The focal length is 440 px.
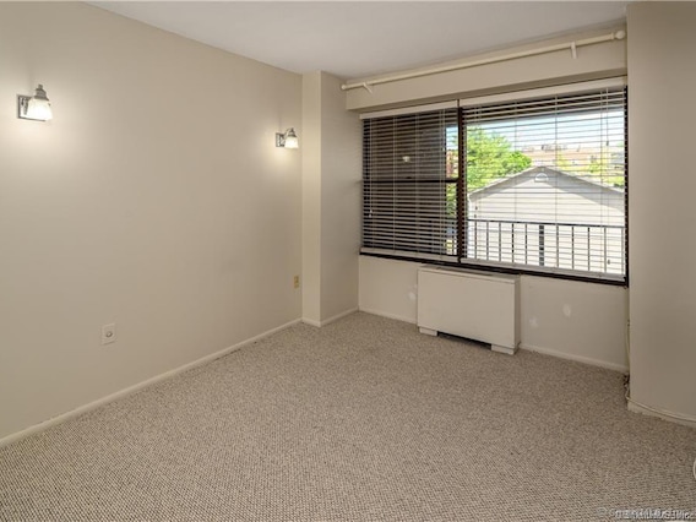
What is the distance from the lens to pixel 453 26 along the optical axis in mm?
2909

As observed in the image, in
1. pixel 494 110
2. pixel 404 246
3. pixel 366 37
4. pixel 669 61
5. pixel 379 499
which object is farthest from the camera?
pixel 404 246

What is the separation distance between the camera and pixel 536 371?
10.6 feet

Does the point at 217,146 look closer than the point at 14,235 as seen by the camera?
No

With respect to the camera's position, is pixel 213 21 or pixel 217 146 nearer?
pixel 213 21

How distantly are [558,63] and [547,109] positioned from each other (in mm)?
379

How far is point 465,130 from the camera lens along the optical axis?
390 centimetres

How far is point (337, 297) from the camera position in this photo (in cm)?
440

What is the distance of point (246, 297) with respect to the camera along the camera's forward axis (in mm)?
3677

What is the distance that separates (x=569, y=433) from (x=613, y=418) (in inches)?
14.3

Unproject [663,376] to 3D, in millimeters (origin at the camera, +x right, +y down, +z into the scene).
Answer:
(1798, 661, 2552)

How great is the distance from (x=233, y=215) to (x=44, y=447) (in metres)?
1.96

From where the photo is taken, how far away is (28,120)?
2217 mm

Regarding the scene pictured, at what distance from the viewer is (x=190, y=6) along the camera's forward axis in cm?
254

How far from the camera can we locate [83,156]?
2.47 meters

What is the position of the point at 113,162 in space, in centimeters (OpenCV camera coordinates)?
(-144, -61, 263)

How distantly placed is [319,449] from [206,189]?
6.61ft

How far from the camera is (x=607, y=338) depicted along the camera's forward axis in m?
3.31

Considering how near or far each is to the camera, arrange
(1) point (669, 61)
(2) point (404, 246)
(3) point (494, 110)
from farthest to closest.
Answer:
(2) point (404, 246), (3) point (494, 110), (1) point (669, 61)

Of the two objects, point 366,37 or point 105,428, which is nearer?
point 105,428

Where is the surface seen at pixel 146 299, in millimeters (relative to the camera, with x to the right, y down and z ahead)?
(-1360, 260, 2890)

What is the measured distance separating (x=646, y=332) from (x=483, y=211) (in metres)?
1.64

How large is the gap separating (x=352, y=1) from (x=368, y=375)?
241 cm
